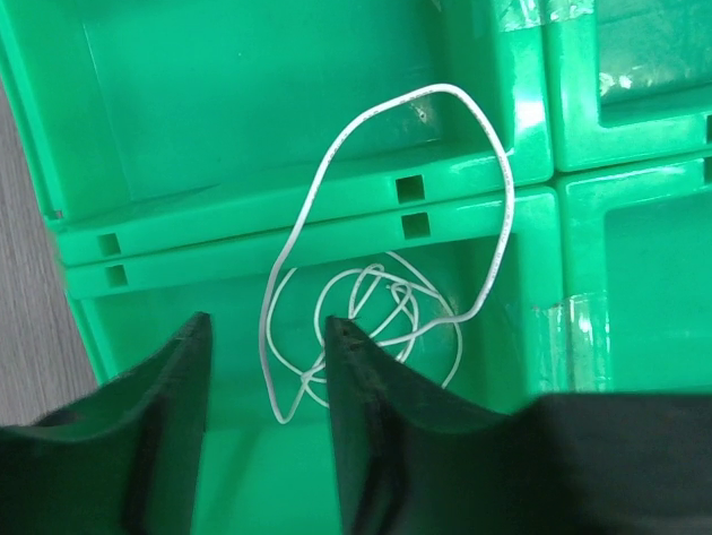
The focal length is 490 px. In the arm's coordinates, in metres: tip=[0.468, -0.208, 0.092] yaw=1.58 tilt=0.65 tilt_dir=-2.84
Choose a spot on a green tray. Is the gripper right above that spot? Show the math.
Green tray: at (656, 53)
Spot straight below the gripper: (310, 267)
Offset right in the picture ≈ 0.124 m
Offset up in the picture ≈ 0.086 m
Picture right, in the arm's axes = (cos(yaw), sin(yaw)) = (cos(1.58), sin(1.58)) = (-0.009, 1.000)
Picture up, in the arm's axes = (-sin(yaw), cos(yaw)) = (-1.000, -0.009)
Move = offset right · picture right + offset up · picture up = 0.124 · (-0.009, 1.000) + 0.086 · (-1.000, -0.009) = (-0.087, 0.123) m
Target = tip + move = (0.468, -0.208) + (-0.087, 0.123) = (0.381, -0.085) m
Length of the move = √((-0.087)² + 0.123²) = 0.151 m
Lined up (within 0.02 m)? 0.151 ≥ 0.02, so no
